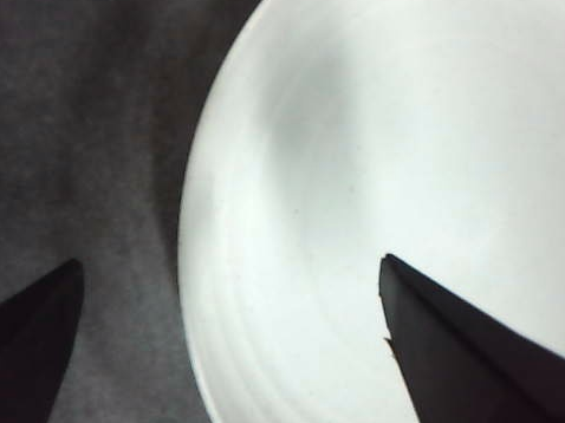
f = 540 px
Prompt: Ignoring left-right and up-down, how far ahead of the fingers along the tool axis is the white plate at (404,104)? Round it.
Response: Approx. 2 inches.

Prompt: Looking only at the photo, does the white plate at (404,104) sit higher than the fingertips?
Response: Yes.

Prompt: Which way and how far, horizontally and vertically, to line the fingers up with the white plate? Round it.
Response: Just 2 inches to the right and 1 inch up.

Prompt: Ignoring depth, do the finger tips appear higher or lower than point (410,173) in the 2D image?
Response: The finger tips are lower in the 2D image.

